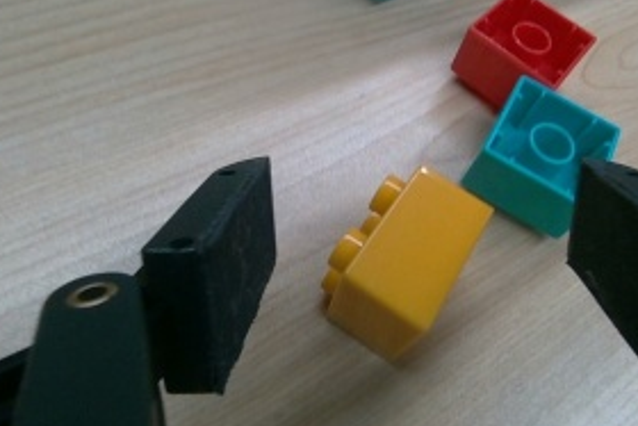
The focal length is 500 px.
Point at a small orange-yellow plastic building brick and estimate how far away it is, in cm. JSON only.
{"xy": [406, 260], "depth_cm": 9.8}
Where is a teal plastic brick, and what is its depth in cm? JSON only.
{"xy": [541, 153], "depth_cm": 13.0}
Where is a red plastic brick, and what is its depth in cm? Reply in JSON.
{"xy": [522, 46], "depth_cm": 15.0}
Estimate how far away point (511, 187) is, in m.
0.13
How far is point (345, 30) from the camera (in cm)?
16.9
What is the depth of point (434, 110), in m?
0.16
